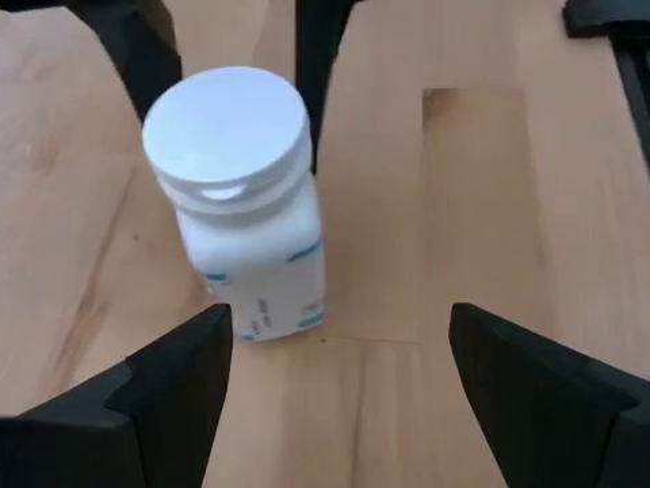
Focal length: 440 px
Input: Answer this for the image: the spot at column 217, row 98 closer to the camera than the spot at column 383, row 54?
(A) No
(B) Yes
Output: B
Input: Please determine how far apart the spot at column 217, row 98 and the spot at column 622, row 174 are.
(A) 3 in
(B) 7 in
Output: B
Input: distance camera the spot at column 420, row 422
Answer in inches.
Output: 6 in
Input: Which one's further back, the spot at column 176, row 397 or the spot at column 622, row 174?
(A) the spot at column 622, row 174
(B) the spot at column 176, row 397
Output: A
